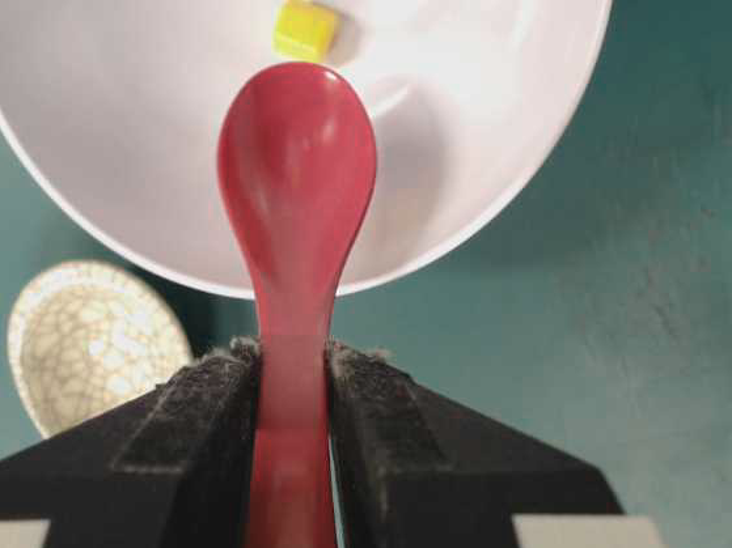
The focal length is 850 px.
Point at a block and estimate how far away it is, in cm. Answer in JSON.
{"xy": [303, 29], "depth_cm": 22.3}
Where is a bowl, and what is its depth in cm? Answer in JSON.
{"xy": [92, 131], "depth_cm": 21.8}
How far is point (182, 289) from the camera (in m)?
0.284
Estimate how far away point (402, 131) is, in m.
0.232
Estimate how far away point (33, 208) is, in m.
0.290
